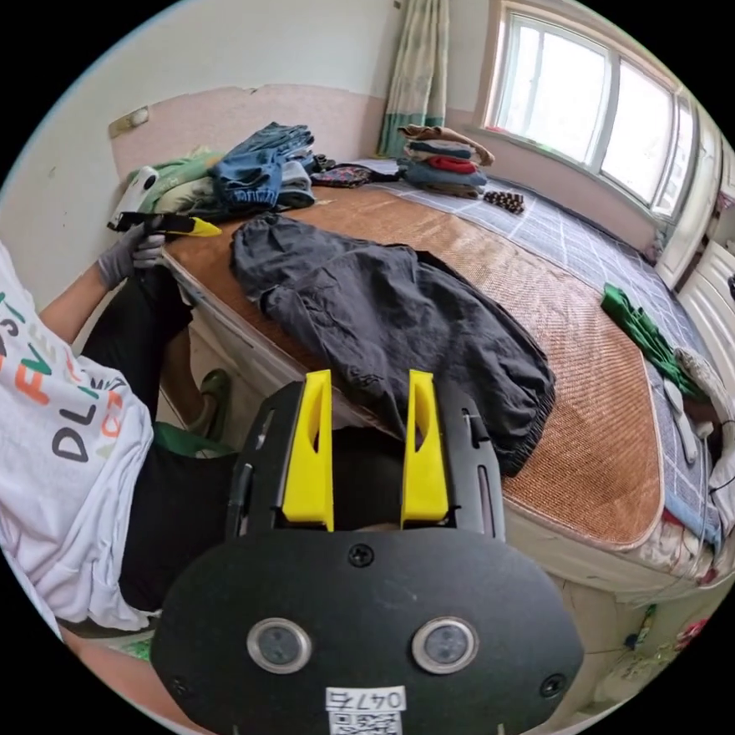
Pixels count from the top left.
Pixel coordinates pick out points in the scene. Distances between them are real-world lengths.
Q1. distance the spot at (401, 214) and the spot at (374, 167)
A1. 134.4 centimetres

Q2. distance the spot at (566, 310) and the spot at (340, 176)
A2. 133.7 centimetres

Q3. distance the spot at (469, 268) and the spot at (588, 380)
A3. 42.3 centimetres

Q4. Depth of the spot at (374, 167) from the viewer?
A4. 158.2 centimetres

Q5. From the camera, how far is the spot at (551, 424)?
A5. 32.1 centimetres

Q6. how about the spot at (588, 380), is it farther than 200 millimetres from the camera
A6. yes

